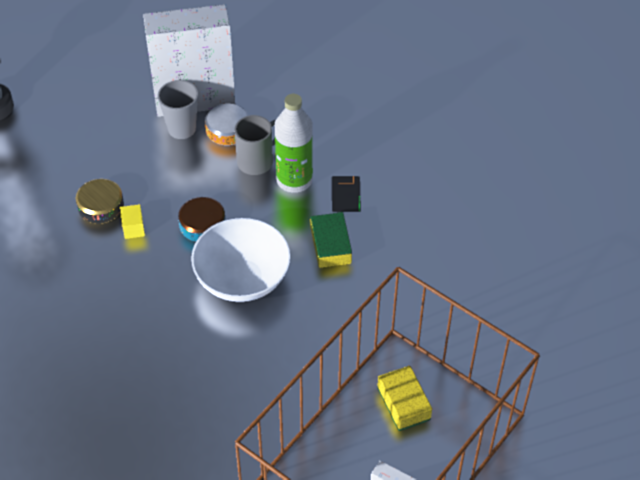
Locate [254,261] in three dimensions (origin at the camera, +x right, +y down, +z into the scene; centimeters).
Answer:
(-11.7, 3.9, 226.5)

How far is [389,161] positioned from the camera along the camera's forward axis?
2416 millimetres

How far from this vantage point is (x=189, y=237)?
2289mm

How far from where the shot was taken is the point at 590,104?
2509mm

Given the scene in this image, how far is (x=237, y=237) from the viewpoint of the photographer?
2.27 m

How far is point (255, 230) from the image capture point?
7.425 ft

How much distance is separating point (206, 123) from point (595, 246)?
0.77 metres

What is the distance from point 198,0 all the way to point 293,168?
22.53 inches

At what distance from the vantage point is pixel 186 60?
2378 mm

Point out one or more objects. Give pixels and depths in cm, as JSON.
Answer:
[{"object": "can", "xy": [99, 201], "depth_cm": 230.9}, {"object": "cup", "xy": [179, 107], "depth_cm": 245.6}]

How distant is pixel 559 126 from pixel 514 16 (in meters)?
0.32

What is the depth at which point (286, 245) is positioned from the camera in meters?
2.22

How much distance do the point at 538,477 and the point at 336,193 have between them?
0.66 m

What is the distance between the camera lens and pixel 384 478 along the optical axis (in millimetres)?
1931

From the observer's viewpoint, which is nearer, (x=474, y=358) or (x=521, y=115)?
(x=474, y=358)

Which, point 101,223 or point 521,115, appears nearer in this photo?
point 101,223

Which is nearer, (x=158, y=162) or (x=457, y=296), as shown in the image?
(x=457, y=296)

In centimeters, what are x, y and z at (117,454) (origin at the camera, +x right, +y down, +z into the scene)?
(-32.6, 34.5, 203.6)
